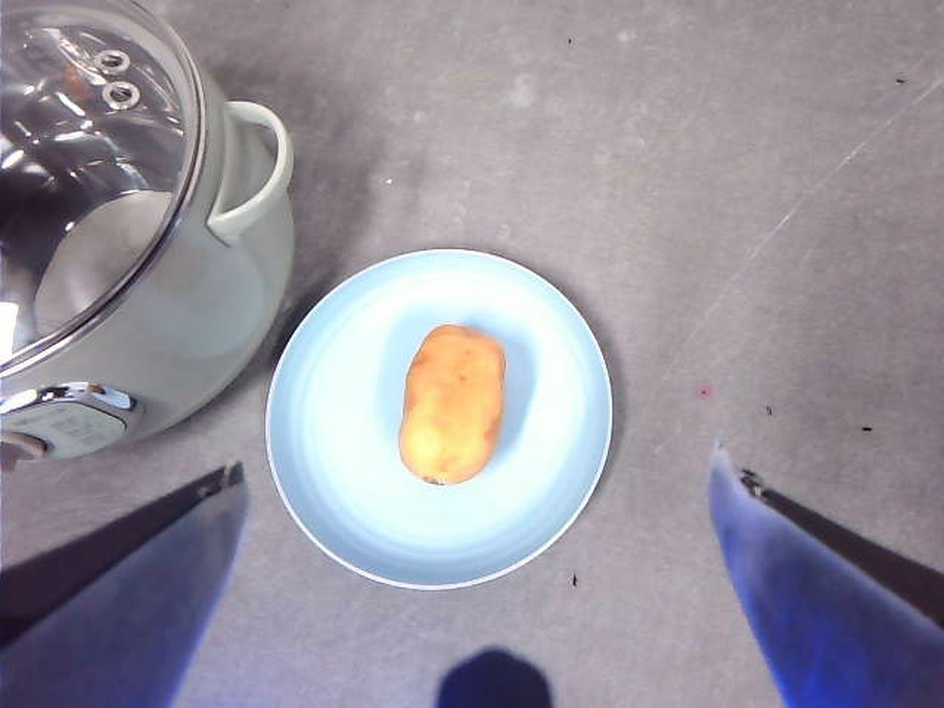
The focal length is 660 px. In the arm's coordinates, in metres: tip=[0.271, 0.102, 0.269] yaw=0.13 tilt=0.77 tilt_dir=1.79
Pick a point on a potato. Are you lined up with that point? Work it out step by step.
Potato: at (453, 401)
Where the gripper would land if lowered vertically: (516, 575)
Error right in the picture ≈ -0.031 m
Error up in the picture ≈ 0.082 m
Picture right, in the arm's axes = (cos(yaw), sin(yaw)) = (cos(0.13), sin(0.13)) = (0.992, 0.130)
Picture up, in the arm's axes = (-sin(yaw), cos(yaw)) = (-0.130, 0.992)
Move = error right · picture right + error up · picture up = -0.031 · (0.992, 0.130) + 0.082 · (-0.130, 0.992) = (-0.041, 0.077) m
Target = tip + move = (0.271, 0.102) + (-0.041, 0.077) = (0.230, 0.179) m
Length of the move = √((-0.041)² + 0.077²) = 0.087 m
Lined up (within 0.02 m)? 0.087 ≥ 0.02, so no
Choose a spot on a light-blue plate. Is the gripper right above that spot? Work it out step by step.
Light-blue plate: at (339, 394)
Where the gripper would land if lowered vertically: (516, 575)
Error right in the picture ≈ -0.107 m
Error up in the picture ≈ 0.104 m
Picture right, in the arm's axes = (cos(yaw), sin(yaw)) = (cos(0.13), sin(0.13)) = (0.992, 0.130)
Picture up, in the arm's axes = (-sin(yaw), cos(yaw)) = (-0.130, 0.992)
Move = error right · picture right + error up · picture up = -0.107 · (0.992, 0.130) + 0.104 · (-0.130, 0.992) = (-0.120, 0.089) m
Target = tip + move = (0.271, 0.102) + (-0.120, 0.089) = (0.151, 0.191) m
Length of the move = √((-0.120)² + 0.089²) = 0.149 m
Lined up (within 0.02 m)? 0.149 ≥ 0.02, so no
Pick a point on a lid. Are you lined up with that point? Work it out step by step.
Lid: at (99, 99)
Where the gripper would land if lowered vertically: (516, 575)
Error right in the picture ≈ -0.249 m
Error up in the picture ≈ 0.265 m
Picture right, in the arm's axes = (cos(yaw), sin(yaw)) = (cos(0.13), sin(0.13)) = (0.992, 0.130)
Picture up, in the arm's axes = (-sin(yaw), cos(yaw)) = (-0.130, 0.992)
Move = error right · picture right + error up · picture up = -0.249 · (0.992, 0.130) + 0.265 · (-0.130, 0.992) = (-0.281, 0.231) m
Target = tip + move = (0.271, 0.102) + (-0.281, 0.231) = (-0.010, 0.333) m
Length of the move = √((-0.281)² + 0.231²) = 0.364 m
Lined up (within 0.02 m)? 0.364 ≥ 0.02, so no
